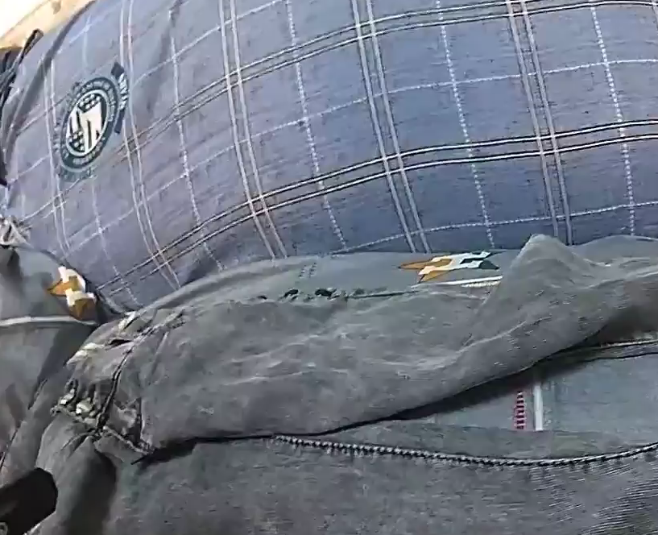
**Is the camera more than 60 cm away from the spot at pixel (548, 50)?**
no

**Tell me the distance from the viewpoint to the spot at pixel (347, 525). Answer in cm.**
~22.3 cm

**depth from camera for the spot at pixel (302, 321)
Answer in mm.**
~385 mm

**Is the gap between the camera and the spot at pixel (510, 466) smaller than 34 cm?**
yes

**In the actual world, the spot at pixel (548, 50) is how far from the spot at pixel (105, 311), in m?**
~0.631 m

